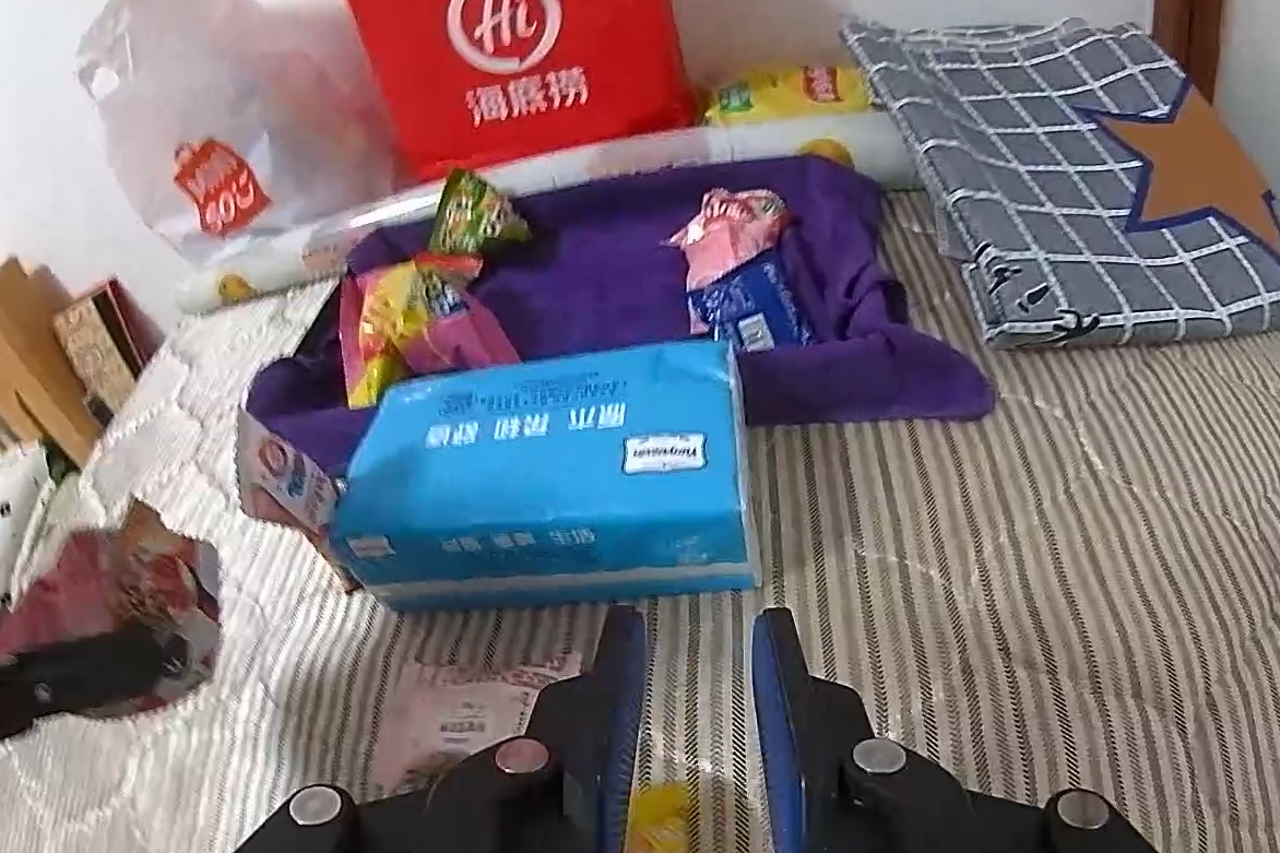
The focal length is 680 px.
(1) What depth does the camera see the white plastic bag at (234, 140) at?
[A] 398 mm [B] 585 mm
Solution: [A]
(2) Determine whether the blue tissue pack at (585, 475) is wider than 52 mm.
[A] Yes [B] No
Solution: [A]
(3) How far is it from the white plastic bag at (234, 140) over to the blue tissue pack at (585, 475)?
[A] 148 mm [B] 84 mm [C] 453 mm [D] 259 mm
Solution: [C]
